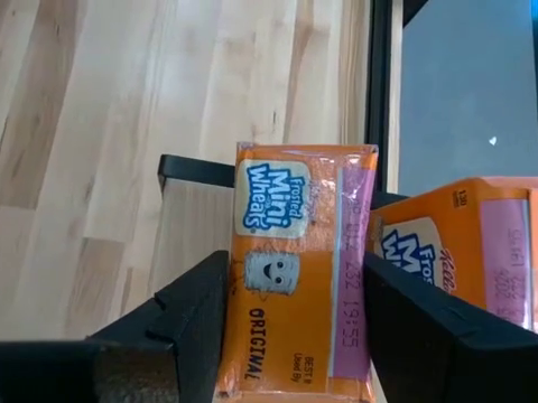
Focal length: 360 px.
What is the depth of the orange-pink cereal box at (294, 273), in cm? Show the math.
Physical size ~ 3.4 cm
Edges: (228, 272), (362, 275)
Size in the image = sqrt((362 - 228)**2 + (275 - 272)**2) = 134 px
Depth = focal length * physical size / size in the image = 360 * 3.4 / 134 = 9.1 cm
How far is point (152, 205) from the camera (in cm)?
35.3
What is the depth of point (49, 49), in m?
0.358
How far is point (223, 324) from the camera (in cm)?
9.3
